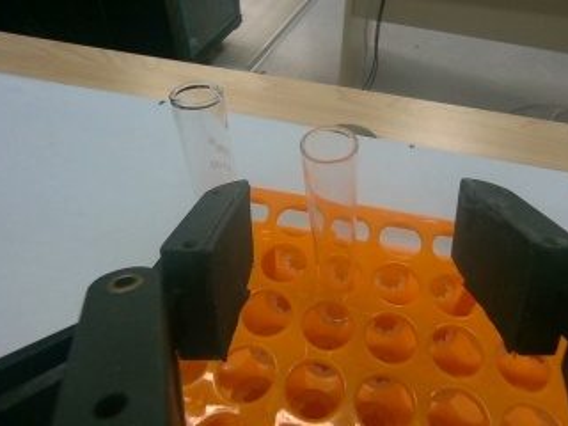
The distance between the lens and the test tube seen at (327, 142) is ten centimetres.
In the real scene, the test tube seen at (327, 142) and the orange plastic rack seen at (382, 354) are separated by eight centimetres, point to point.
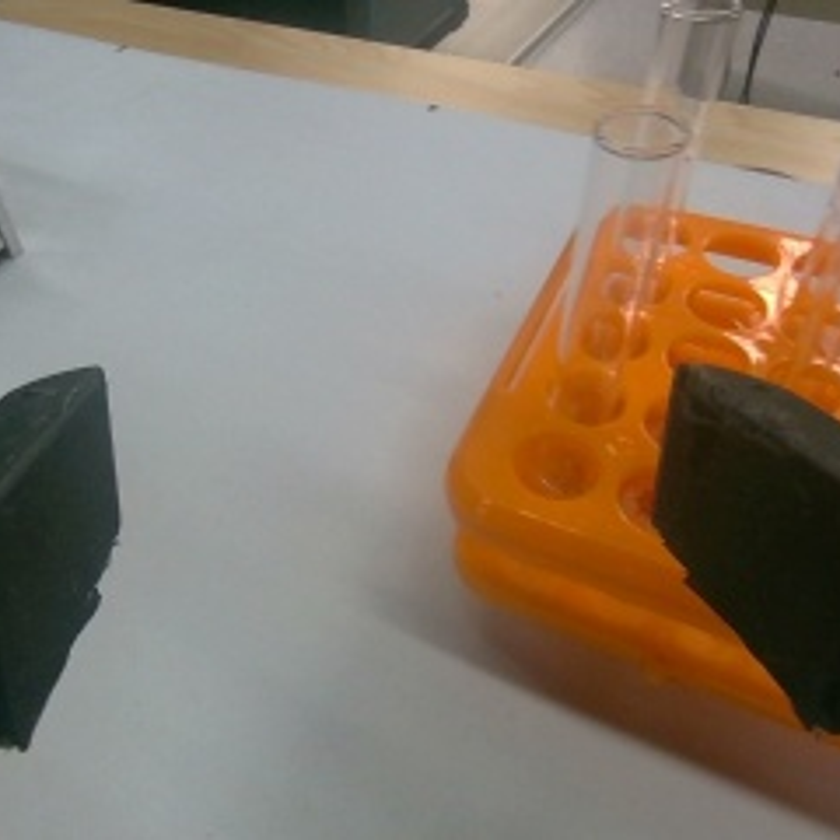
The distance between the lens and the orange rack is sixteen centimetres.
In the real scene, the test tube seen at (635, 183) and the orange rack seen at (565, 561) are separated by seven centimetres, point to point.
